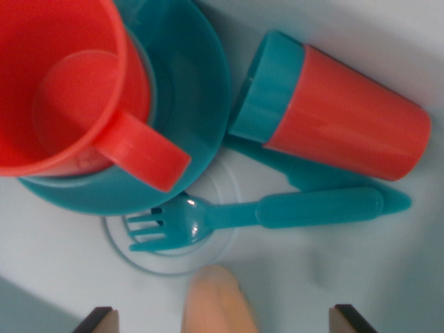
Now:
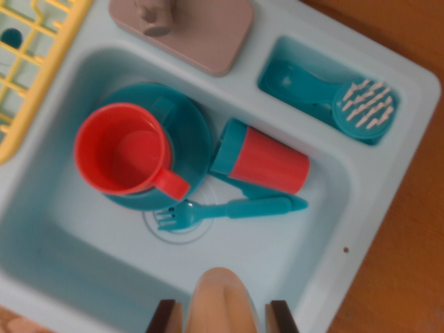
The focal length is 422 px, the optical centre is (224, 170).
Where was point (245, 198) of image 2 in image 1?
[294, 190]
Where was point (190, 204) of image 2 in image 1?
[191, 201]
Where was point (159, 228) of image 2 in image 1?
[133, 247]
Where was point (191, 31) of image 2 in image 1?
out of view
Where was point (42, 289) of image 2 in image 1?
out of view
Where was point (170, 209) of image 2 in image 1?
[154, 212]
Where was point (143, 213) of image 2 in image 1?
[104, 219]
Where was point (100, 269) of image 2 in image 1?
[25, 323]
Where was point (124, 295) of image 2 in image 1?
out of view
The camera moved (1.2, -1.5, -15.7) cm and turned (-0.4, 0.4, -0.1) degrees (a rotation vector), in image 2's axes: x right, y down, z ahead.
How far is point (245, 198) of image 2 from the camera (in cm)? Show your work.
In image 1: (294, 190)
Lens distortion: small
Without the rotation = (294, 190) rotated by (0.4, -0.4, 0.1) degrees = (291, 187)
Disparity in x = 291 - 245 = 46 px
Pixels from centre = 291 - 224 = 67 px
Depth = (focal length * move right - pixels from centre * move ahead) / disparity = (422 * 1.2 - 67 * (-15.7)) / 46 = (506.4 - (-1051.9)) / 46 = 1558.3 / 46 = 33.9 cm
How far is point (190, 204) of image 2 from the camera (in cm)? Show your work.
In image 1: (191, 201)
Lens distortion: small
Without the rotation = (191, 201) rotated by (0.4, -0.4, 0.1) degrees = (188, 198)
Disparity in y = 198 - 204 = -6 px, too small to triangulate
Depth ~ 34.2 cm
